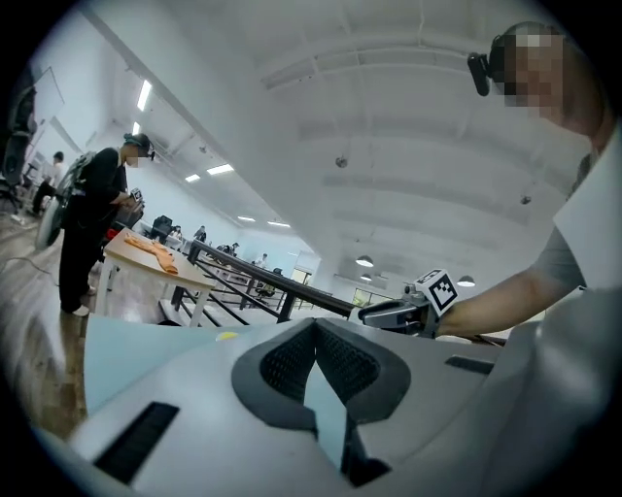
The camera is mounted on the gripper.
- Estimate the extra distance from the camera to the surface at (421,195) compared with the surface at (341,125). Answer in centimetres.
= 72
- Depth to the surface at (388,282), please. Answer in centimetres.
= 568
- Now find how far the surface at (421,195) is from the surface at (341,125). Answer in centimetres.
= 227
- For this image, determine the depth of the surface at (205,149). Answer in centimetres.
= 252
